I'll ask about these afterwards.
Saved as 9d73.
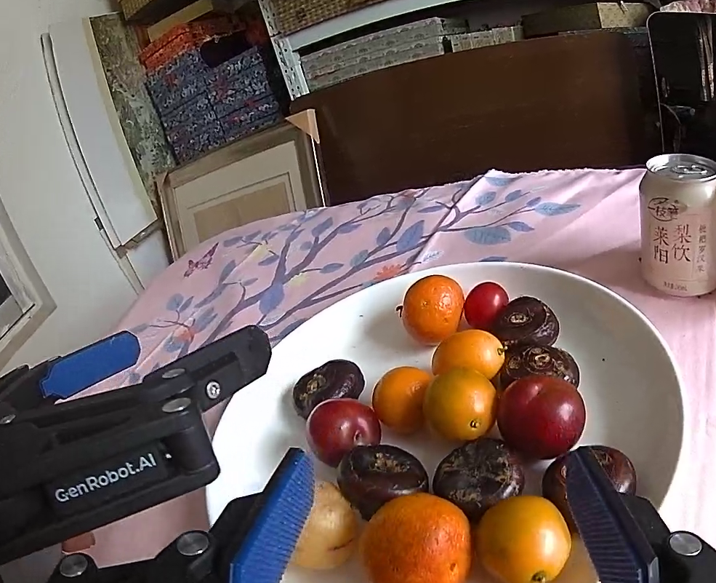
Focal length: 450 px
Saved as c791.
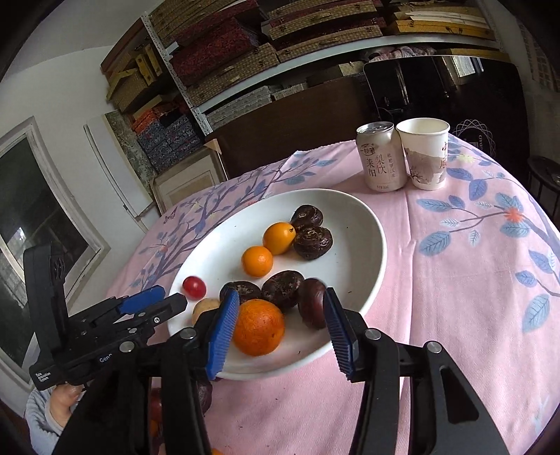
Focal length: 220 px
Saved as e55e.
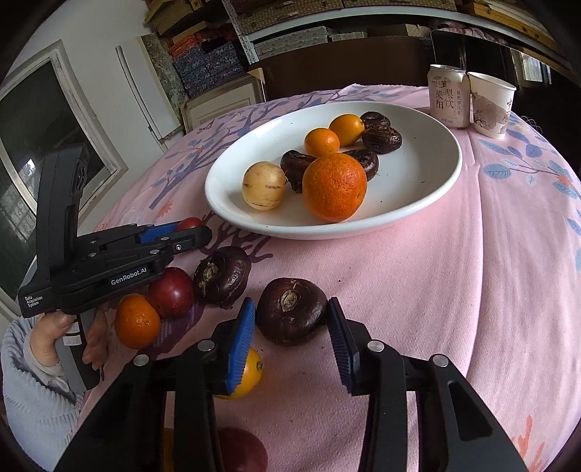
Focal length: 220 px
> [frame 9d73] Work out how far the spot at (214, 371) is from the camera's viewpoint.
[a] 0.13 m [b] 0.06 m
[a] 0.13 m
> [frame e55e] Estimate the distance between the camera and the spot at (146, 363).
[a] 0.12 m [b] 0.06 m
[b] 0.06 m
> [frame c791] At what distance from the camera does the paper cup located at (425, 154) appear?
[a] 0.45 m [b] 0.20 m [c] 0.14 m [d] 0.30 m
[b] 0.20 m
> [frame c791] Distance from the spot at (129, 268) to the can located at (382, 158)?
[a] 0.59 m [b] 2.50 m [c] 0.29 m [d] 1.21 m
[a] 0.59 m
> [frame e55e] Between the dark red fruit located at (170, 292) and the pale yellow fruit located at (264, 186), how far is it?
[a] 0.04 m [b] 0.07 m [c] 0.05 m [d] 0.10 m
[d] 0.10 m
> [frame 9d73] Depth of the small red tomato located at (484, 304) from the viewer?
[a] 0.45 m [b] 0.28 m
[b] 0.28 m
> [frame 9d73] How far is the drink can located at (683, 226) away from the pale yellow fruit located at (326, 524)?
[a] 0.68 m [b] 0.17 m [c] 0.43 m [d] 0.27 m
[d] 0.27 m
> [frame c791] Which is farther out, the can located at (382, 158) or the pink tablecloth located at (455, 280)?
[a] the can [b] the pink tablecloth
[a] the can
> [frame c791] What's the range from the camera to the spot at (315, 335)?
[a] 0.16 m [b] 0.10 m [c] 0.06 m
[a] 0.16 m
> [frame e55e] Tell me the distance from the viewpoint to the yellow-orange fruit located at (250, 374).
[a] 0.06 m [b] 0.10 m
[b] 0.10 m
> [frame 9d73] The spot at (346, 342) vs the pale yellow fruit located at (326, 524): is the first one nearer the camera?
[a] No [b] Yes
[a] No
